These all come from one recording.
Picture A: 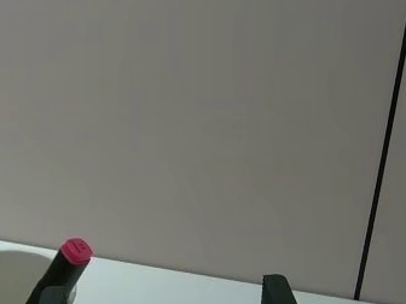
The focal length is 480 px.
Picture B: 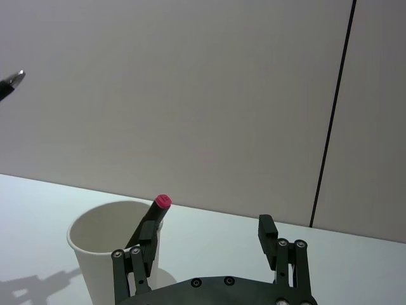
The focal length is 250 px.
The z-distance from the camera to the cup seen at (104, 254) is 21cm.
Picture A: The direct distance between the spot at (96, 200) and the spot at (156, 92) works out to 13cm.
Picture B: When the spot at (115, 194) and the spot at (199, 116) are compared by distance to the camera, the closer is the spot at (199, 116).
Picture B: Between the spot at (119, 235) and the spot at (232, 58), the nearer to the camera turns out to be the spot at (119, 235).
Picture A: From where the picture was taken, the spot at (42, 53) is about 42cm away.
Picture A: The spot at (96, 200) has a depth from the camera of 47cm.
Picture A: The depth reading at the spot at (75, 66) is 42cm.
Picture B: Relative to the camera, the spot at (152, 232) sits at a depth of 15cm.
